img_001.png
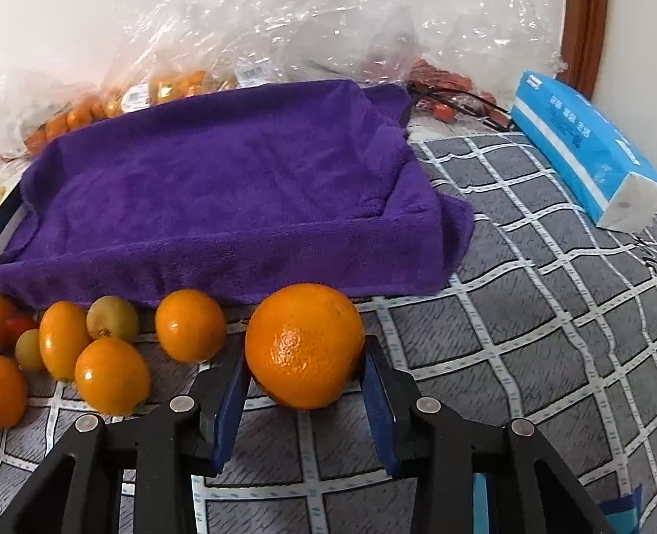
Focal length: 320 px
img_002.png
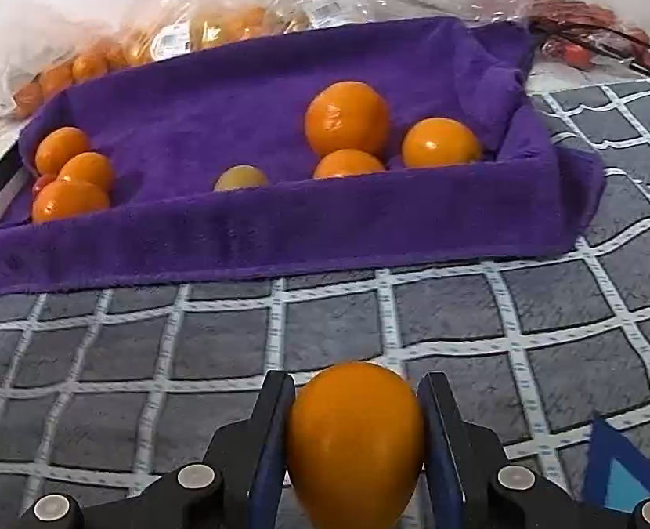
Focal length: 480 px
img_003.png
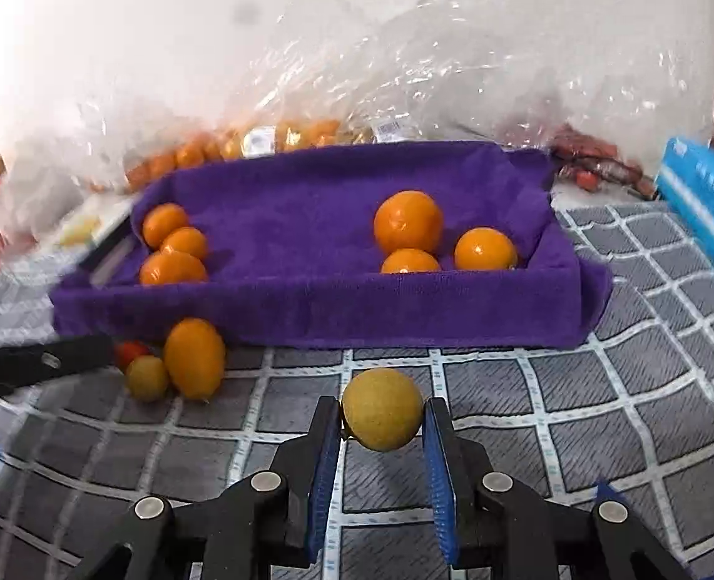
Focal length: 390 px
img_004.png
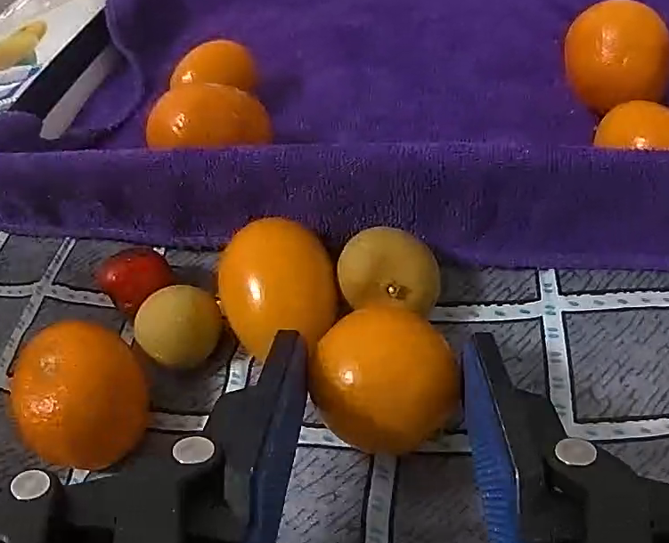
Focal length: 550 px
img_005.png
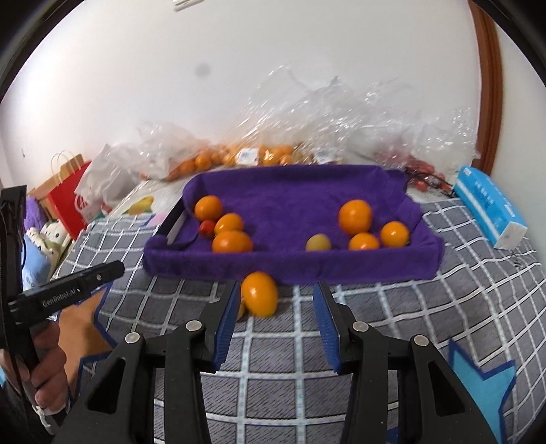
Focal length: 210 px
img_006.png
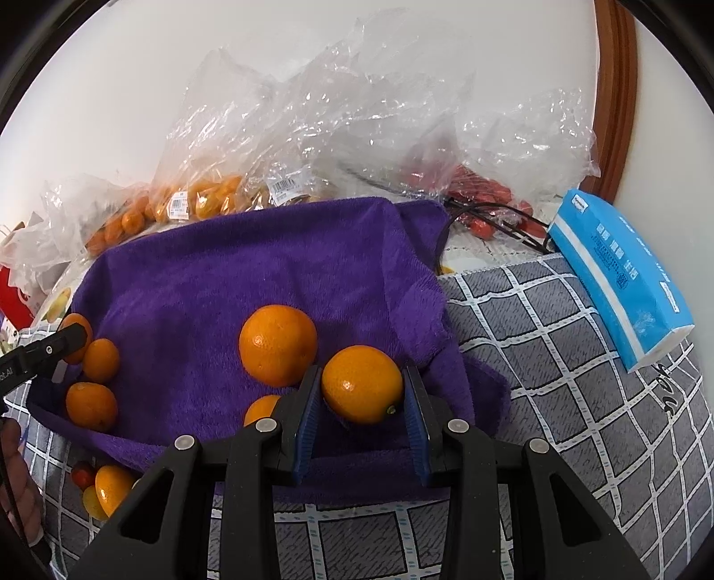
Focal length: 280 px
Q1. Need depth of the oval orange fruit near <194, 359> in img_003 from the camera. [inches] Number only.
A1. 6.5

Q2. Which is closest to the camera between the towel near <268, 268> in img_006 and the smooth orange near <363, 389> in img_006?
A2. smooth orange

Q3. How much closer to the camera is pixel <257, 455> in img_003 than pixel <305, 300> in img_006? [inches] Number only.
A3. 1.6

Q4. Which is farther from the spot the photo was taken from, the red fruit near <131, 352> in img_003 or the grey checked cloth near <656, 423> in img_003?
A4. red fruit

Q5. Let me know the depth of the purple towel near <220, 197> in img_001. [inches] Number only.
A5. 7.9

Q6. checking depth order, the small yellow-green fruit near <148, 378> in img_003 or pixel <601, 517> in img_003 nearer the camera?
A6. pixel <601, 517> in img_003

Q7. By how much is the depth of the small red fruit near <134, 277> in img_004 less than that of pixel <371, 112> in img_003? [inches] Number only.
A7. 8.5

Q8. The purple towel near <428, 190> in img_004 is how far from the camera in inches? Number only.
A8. 5.4

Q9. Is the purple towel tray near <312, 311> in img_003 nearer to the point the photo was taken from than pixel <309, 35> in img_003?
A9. yes

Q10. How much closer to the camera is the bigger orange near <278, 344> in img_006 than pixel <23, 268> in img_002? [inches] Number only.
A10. 3.3

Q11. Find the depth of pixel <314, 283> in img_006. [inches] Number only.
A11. 7.7

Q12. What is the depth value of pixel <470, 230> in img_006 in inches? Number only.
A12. 9.6

